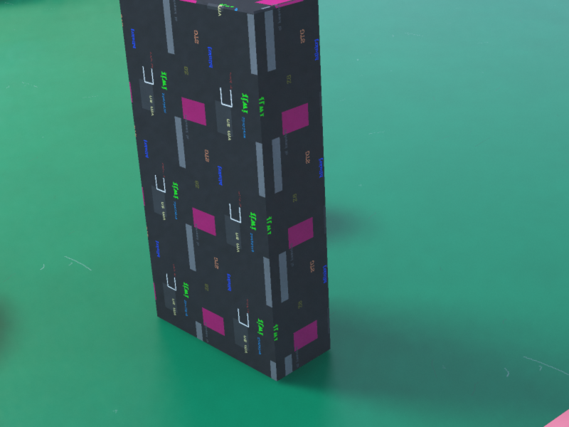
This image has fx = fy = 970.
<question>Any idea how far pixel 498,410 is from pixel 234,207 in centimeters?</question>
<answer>About 14.2 cm.</answer>
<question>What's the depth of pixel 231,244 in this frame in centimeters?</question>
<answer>About 42.9 cm.</answer>
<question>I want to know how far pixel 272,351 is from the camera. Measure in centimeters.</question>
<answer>About 43.4 cm.</answer>
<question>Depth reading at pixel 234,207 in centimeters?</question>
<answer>About 41.9 cm.</answer>
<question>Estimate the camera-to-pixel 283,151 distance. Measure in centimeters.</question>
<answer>About 40.2 cm.</answer>
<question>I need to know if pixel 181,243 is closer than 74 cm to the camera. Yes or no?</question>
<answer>Yes.</answer>
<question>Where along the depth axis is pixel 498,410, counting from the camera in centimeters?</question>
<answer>About 41.2 cm.</answer>
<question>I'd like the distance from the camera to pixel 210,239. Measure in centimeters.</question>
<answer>About 44.0 cm.</answer>
